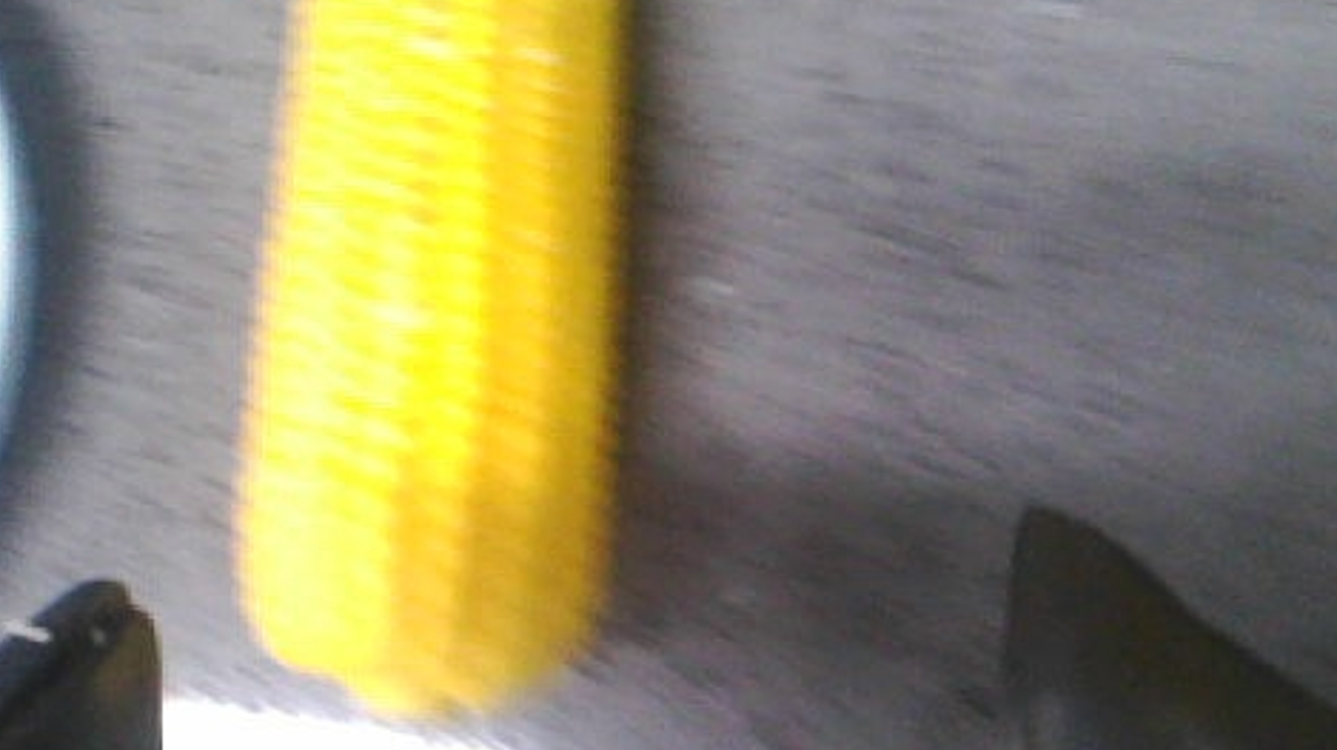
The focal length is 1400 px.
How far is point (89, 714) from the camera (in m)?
0.101
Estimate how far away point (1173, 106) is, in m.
0.216
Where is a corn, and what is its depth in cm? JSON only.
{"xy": [423, 500], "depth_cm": 17.9}
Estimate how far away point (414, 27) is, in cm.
19.3
